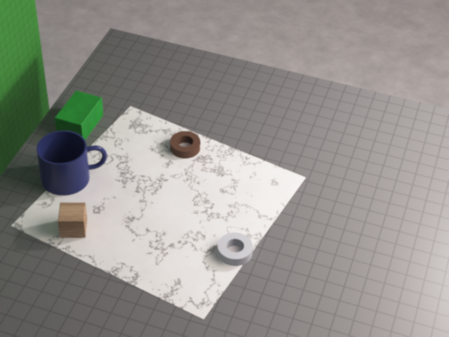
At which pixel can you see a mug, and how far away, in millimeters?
(65, 152), 1778 millimeters

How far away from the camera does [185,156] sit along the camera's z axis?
5.948 feet

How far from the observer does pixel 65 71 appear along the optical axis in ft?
10.29

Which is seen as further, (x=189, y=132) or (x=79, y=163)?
(x=189, y=132)

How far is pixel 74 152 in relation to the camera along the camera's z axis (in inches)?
69.94

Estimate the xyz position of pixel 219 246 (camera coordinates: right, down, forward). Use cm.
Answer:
(-0.9, 13.7, 163.4)

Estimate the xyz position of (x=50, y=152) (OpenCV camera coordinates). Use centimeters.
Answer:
(-33.3, -3.0, 176.3)

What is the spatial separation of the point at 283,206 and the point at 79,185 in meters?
0.39

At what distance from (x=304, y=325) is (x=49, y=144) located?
595 millimetres

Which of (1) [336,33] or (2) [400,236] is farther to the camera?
(1) [336,33]

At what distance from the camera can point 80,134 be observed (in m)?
1.82

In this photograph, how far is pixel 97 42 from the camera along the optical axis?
3.26m

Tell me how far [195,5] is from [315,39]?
47.6 cm

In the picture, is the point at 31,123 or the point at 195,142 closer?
the point at 195,142

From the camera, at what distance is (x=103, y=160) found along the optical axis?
69.07 inches

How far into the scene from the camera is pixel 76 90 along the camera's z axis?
6.167 feet

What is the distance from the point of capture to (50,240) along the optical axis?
1.66 m

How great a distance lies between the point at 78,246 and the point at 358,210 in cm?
52.4
